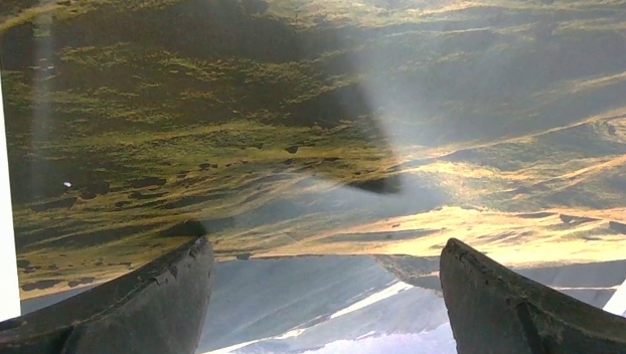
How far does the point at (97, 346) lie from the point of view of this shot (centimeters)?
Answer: The camera is 7.7 centimeters from the point at (97, 346).
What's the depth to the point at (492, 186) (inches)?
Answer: It's roughly 6.8 inches from the lens.
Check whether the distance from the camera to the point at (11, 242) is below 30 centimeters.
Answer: yes
